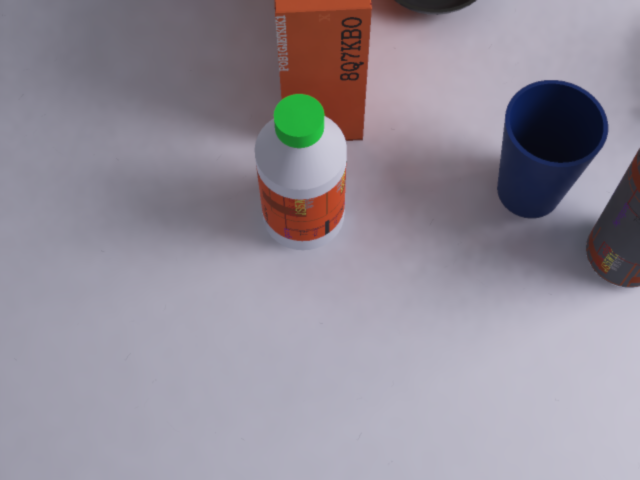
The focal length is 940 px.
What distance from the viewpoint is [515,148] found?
0.592 m

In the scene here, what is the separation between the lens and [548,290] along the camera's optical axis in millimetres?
645

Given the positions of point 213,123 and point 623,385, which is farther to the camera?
point 213,123

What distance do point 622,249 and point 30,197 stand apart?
0.411 metres

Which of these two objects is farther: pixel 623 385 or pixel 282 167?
pixel 623 385

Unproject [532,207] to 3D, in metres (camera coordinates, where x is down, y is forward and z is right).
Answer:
(-0.022, 0.649, 0.147)

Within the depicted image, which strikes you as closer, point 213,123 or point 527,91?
point 527,91

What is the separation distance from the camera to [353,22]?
0.573 meters

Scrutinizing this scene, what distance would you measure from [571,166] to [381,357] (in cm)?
17.4

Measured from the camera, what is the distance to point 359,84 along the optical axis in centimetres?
63.2

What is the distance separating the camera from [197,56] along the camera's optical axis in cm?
73.1

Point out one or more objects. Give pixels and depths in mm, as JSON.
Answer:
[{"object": "bottle", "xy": [301, 174], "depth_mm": 574}]

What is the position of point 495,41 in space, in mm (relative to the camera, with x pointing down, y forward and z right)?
(-155, 736, 137)

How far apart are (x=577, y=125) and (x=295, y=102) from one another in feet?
0.652

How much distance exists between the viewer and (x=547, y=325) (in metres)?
0.634

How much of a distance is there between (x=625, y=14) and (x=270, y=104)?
0.958 ft

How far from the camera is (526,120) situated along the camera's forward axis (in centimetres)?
63.8

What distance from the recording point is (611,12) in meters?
0.747
